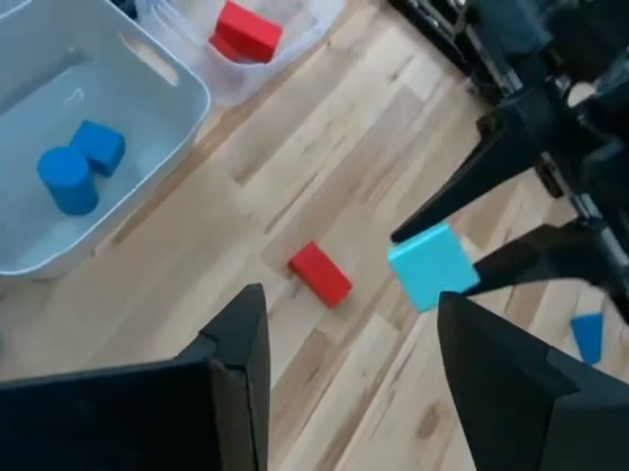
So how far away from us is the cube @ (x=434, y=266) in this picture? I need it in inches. ~7.6 in
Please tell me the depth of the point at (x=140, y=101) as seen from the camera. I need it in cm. ~39.5 cm
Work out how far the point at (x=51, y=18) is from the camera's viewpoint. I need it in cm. ~33.9 cm
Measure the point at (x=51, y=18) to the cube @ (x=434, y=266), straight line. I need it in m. ~0.344 m
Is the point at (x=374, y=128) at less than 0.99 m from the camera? yep
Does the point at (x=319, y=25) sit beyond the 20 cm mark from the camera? yep
